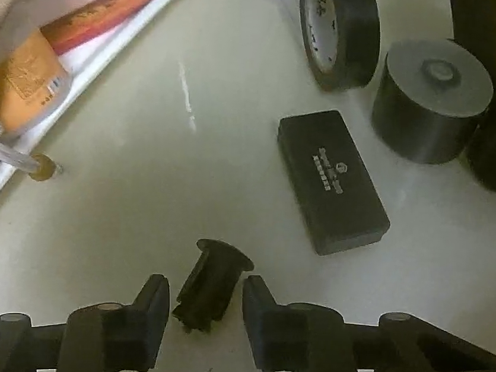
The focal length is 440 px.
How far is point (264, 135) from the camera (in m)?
0.23
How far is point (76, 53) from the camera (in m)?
0.26
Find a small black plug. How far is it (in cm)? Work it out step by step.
Location: (209, 286)
Endpoints: (197, 330), (229, 244)
Apparent size = √((229 − 197)² + (330 − 244)²) = 92 px
Real size ≈ 3.5 cm
Distance from the camera = focal length × real size ÷ apparent size = 440 × 3.5 ÷ 92 = 16.7 cm
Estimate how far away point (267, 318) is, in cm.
10.0
